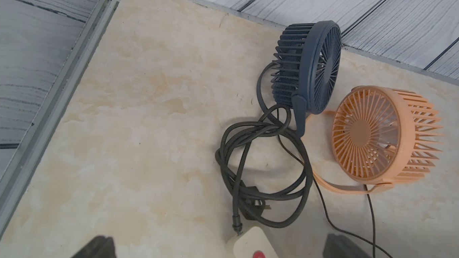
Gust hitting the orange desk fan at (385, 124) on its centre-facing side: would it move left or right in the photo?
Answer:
right
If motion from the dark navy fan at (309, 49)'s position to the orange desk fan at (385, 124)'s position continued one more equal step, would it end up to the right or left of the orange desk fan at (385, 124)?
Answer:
right
